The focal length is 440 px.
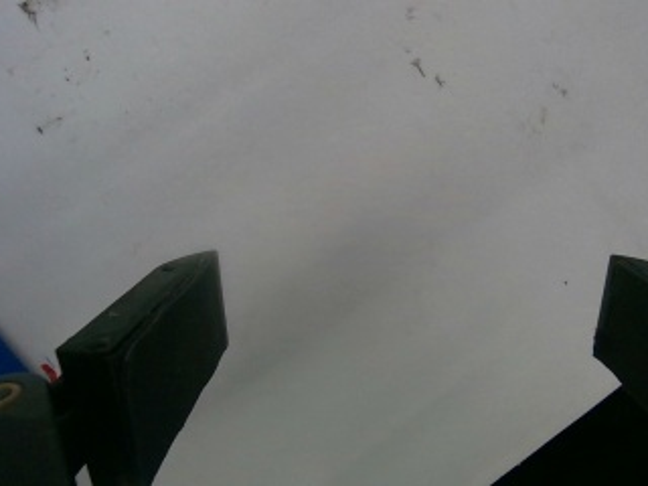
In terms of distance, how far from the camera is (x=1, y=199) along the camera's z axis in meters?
0.170

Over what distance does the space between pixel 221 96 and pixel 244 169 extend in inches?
1.12

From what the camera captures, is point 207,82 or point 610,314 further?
point 207,82

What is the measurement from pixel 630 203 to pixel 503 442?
11.6cm

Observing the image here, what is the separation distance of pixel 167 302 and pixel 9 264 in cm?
13.1

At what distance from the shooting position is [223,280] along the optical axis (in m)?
0.174

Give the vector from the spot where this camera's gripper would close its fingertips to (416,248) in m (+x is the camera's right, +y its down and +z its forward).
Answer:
(0.016, -0.005, 0.063)

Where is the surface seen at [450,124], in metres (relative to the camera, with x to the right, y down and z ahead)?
(0.051, -0.047, 0.172)

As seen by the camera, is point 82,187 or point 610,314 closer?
point 610,314

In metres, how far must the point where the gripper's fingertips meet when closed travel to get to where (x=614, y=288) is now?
0.047

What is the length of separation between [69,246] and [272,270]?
75mm

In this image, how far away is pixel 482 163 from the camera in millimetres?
173

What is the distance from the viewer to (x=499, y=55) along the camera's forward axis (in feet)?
0.559

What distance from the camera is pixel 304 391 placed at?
0.176 m

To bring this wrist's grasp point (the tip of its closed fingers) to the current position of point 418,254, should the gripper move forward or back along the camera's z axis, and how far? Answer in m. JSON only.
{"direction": "forward", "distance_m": 0.063}

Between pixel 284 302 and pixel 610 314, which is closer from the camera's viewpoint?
pixel 610 314

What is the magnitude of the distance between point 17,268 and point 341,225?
12.1 cm

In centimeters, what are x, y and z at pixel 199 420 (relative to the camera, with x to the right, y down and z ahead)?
(-4.8, 6.9, 17.6)

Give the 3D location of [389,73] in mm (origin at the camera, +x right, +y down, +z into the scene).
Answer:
(26, -66, 170)

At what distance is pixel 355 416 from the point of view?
17.7cm

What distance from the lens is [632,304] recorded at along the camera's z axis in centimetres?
7.7

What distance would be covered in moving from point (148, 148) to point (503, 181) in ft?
0.455

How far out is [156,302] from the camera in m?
0.075

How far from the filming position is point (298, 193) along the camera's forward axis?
172 mm

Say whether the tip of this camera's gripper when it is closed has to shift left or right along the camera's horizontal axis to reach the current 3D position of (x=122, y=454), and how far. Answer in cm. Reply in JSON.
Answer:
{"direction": "left", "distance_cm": 4.9}
